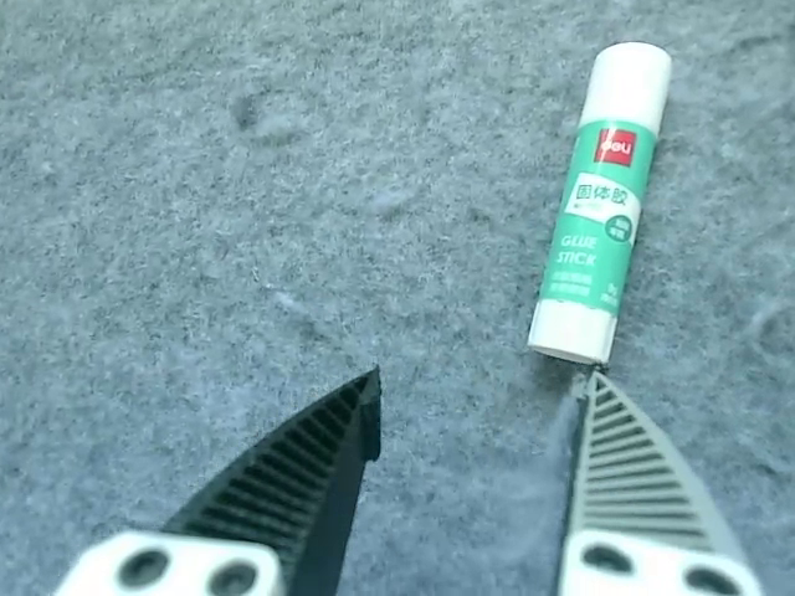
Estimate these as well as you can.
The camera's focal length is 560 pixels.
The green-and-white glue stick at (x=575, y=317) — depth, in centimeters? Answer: 13.4
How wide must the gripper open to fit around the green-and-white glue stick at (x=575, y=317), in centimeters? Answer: 1.9
